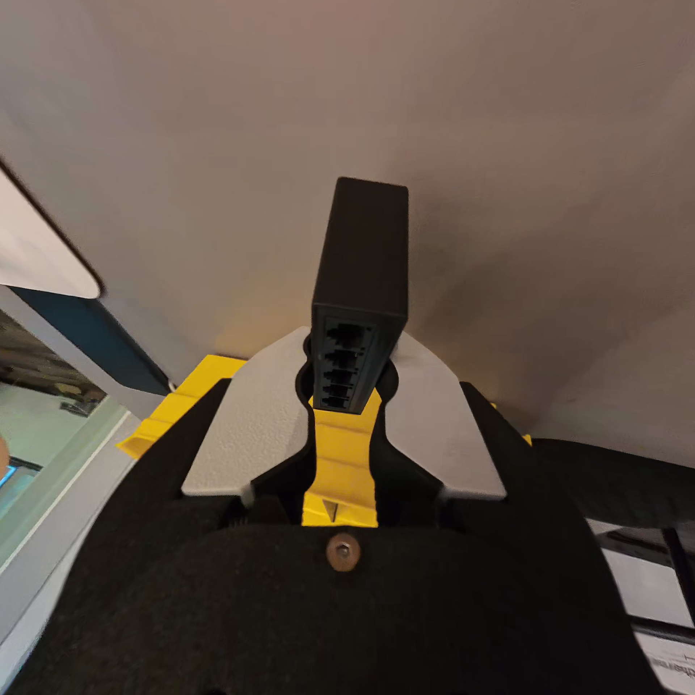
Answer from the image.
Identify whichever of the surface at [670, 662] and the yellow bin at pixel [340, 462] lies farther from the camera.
the surface at [670, 662]

